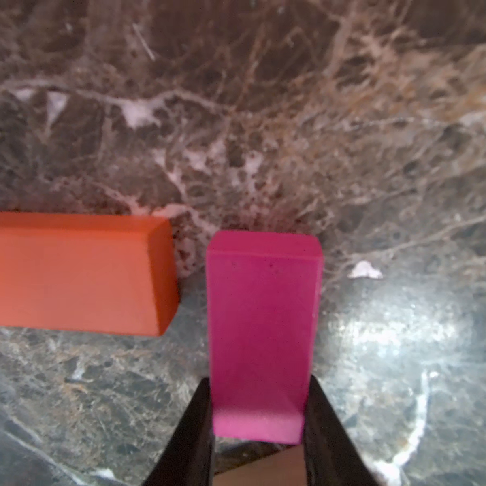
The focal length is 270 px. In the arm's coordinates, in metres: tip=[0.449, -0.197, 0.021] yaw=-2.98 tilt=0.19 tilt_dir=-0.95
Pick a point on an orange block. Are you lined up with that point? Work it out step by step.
Orange block: at (56, 273)
Spot straight below the gripper: (257, 390)
Offset right in the picture ~ -0.053 m
Offset up in the picture ~ 0.045 m
Picture right, in the arm's axes = (cos(yaw), sin(yaw)) = (cos(-2.98), sin(-2.98)) = (-0.987, -0.161)
Picture up, in the arm's axes = (-sin(yaw), cos(yaw)) = (0.161, -0.987)
Move = offset right * picture right + offset up * picture up = -0.053 * (-0.987, -0.161) + 0.045 * (0.161, -0.987) = (0.060, -0.036) m
New position = tip + move = (0.449, -0.197) + (0.060, -0.036) = (0.509, -0.233) m
Length of the move = sqrt(0.060**2 + (-0.036)**2) = 0.070 m
Lined up (within 0.02 m)? 0.070 >= 0.02, so no
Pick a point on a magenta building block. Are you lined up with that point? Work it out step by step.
Magenta building block: at (262, 320)
Spot straight below the gripper: (257, 390)
Offset right in the picture ~ 0.002 m
Offset up in the picture ~ 0.035 m
Picture right, in the arm's axes = (cos(yaw), sin(yaw)) = (cos(-2.98), sin(-2.98)) = (-0.987, -0.161)
Picture up, in the arm's axes = (-sin(yaw), cos(yaw)) = (0.161, -0.987)
Move = offset right * picture right + offset up * picture up = 0.002 * (-0.987, -0.161) + 0.035 * (0.161, -0.987) = (0.004, -0.035) m
New position = tip + move = (0.449, -0.197) + (0.004, -0.035) = (0.453, -0.232) m
Length of the move = sqrt(0.004**2 + (-0.035)**2) = 0.035 m
Lined up (within 0.02 m)? 0.035 >= 0.02, so no
